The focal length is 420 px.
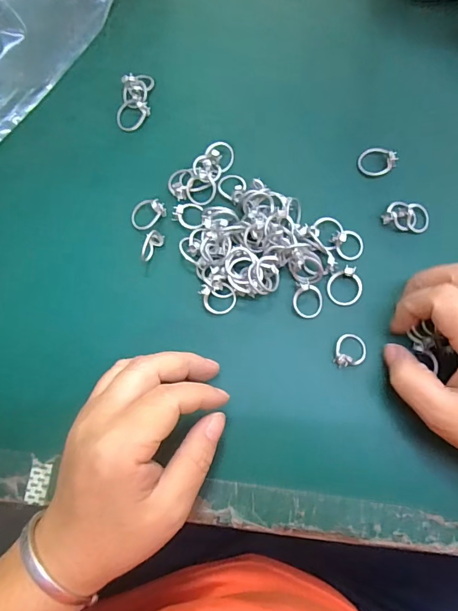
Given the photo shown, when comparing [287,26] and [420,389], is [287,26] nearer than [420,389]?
No

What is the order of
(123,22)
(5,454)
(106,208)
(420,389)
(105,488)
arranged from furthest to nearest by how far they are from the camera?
(123,22)
(106,208)
(5,454)
(420,389)
(105,488)

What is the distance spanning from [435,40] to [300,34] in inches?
4.09

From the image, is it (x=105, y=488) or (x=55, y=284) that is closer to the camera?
(x=105, y=488)

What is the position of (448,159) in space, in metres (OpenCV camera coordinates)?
(0.157, -0.105, 0.301)

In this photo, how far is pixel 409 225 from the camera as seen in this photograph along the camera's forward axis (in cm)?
28.6

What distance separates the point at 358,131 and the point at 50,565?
0.328 m

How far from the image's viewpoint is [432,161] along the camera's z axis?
299 mm

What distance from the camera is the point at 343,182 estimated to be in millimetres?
300

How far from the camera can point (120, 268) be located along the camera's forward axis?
289 millimetres

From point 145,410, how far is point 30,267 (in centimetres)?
14.5

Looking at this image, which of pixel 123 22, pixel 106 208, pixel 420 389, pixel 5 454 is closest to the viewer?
pixel 420 389

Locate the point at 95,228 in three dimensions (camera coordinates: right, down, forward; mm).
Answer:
(-93, -53, 293)

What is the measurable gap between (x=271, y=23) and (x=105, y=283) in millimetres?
235

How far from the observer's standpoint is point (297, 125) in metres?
0.309

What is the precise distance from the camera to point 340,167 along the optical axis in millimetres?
303

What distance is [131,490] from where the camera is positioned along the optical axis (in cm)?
19.9

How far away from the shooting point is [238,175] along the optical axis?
300mm

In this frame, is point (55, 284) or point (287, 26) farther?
point (287, 26)

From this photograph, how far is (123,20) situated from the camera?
1.072ft

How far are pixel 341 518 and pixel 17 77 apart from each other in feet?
1.213

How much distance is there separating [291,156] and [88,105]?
0.157 meters

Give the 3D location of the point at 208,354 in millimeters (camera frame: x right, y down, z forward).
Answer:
(-14, 32, 274)
